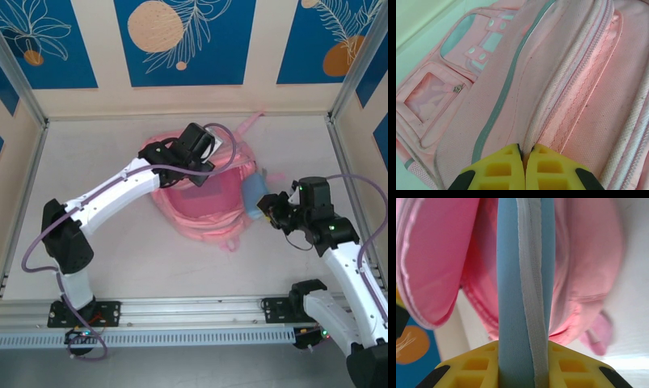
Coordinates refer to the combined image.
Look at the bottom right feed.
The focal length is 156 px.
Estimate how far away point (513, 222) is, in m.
0.067
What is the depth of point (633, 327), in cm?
20.1
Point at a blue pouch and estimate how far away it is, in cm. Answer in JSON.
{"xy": [514, 277], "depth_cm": 6.5}
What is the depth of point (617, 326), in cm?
21.6
